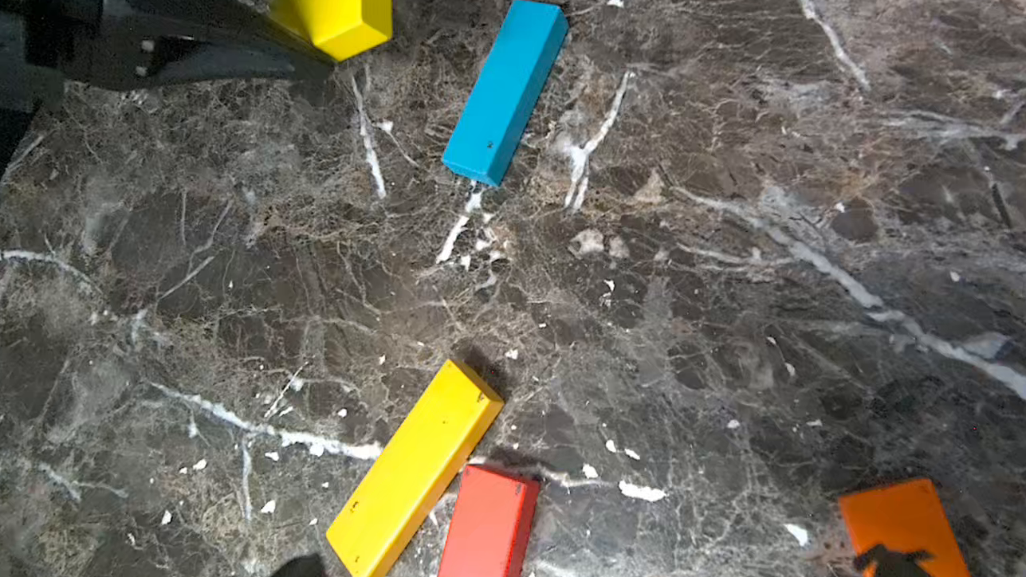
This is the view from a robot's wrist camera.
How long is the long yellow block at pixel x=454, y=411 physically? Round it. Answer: Somewhere around 4 inches.
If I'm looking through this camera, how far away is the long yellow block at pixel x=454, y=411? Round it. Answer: Its depth is about 9 inches.
